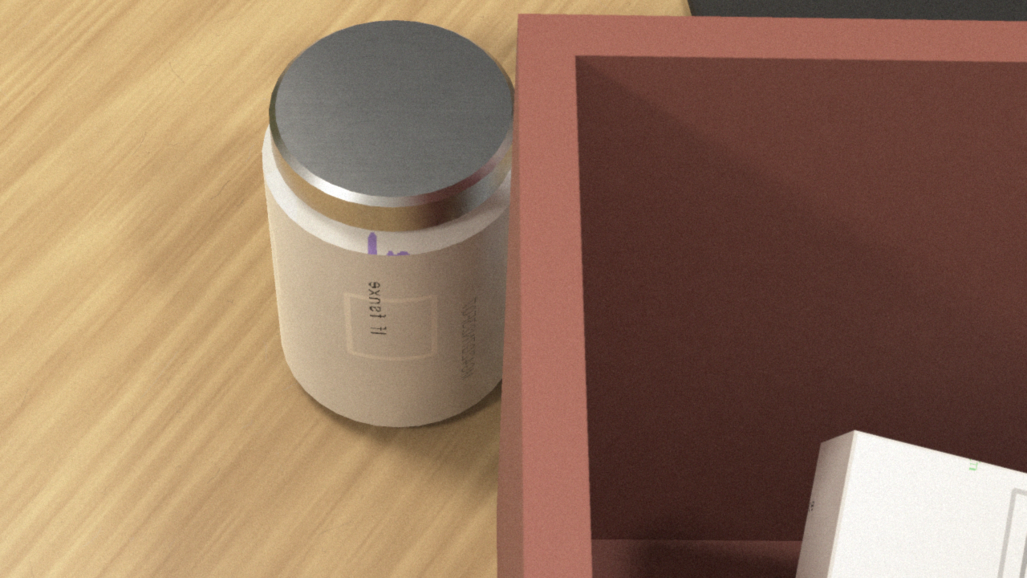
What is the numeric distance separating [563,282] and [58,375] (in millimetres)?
295

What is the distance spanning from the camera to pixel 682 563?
635 millimetres

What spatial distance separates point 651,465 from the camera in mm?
605

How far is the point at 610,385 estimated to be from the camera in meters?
0.571

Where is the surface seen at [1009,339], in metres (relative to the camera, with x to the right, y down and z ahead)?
(0.133, 0.013, 0.555)

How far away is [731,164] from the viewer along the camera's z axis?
19.52 inches

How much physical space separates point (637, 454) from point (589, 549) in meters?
0.212

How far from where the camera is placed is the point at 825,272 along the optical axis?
0.531m

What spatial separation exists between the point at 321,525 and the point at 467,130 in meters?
0.139

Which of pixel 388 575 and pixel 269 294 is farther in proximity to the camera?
pixel 269 294

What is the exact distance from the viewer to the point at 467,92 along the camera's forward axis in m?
0.598

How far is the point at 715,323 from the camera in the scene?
54.8cm

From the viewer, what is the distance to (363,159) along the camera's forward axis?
582 millimetres

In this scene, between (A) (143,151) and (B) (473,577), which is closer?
(B) (473,577)

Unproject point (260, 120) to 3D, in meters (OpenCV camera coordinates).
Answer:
(-0.091, -0.061, 0.742)

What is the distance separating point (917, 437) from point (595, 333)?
0.108 m

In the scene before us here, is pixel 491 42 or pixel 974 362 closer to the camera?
pixel 974 362
